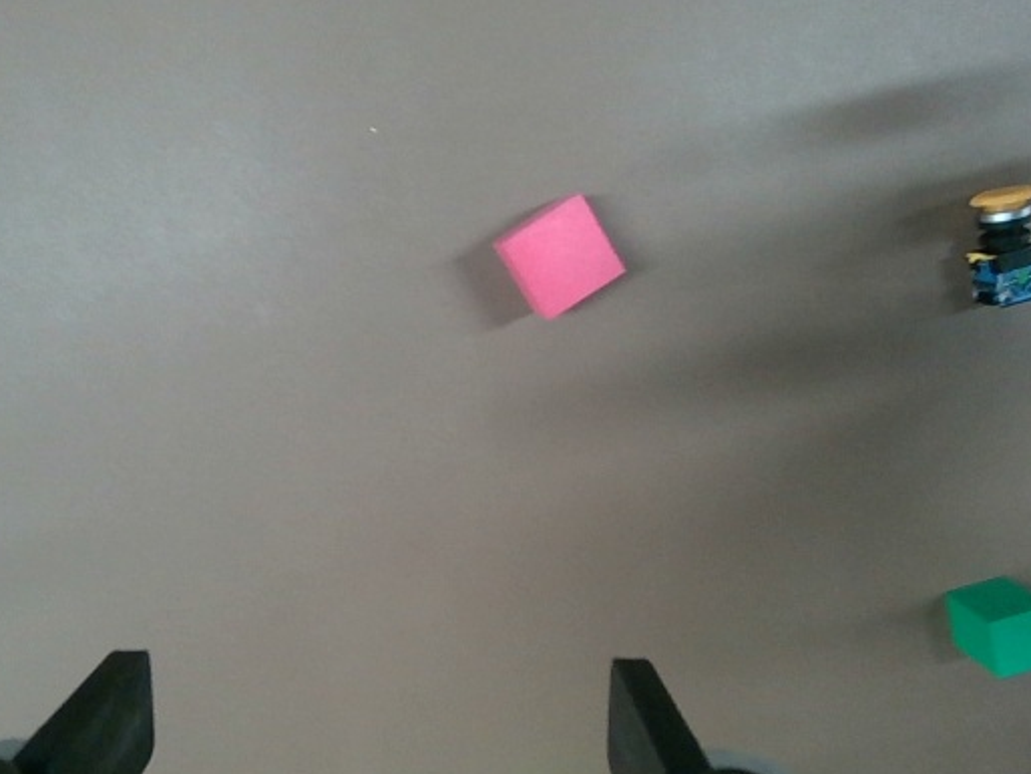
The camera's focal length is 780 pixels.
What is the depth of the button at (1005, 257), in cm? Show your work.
True size ≈ 8.4 cm
Endpoints: (1000, 186), (1009, 307)
Apparent size = √((1009 - 1000)² + (307 - 186)²) = 121 px
Depth = focal length · true size / apparent size = 780 · 8.4 / 121 = 54.1 cm
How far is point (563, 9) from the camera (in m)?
0.53
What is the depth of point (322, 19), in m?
0.52
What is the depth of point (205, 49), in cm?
52.7
